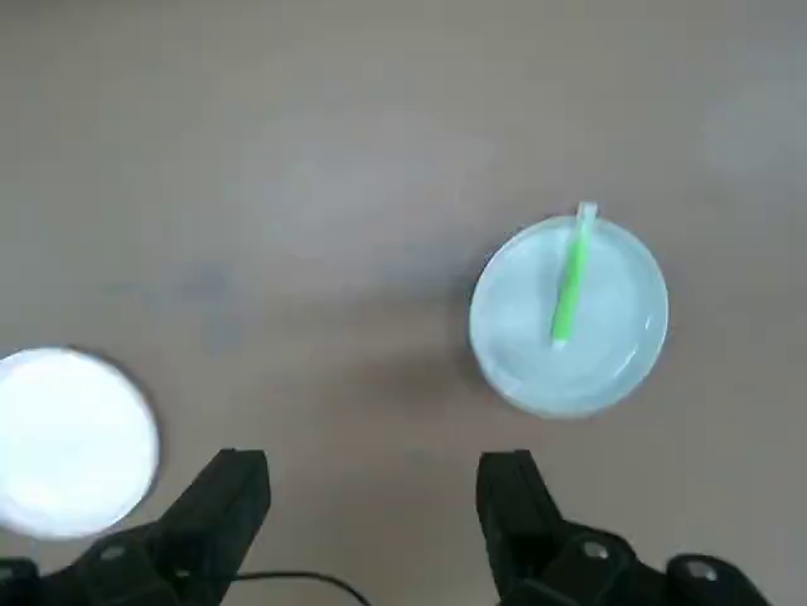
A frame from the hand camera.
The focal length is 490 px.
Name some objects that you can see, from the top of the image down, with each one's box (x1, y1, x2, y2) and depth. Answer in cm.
1. green marker: [551, 202, 598, 346], 45.2 cm
2. white plate: [469, 217, 668, 417], 46.4 cm
3. white plate: [0, 348, 159, 539], 47.0 cm

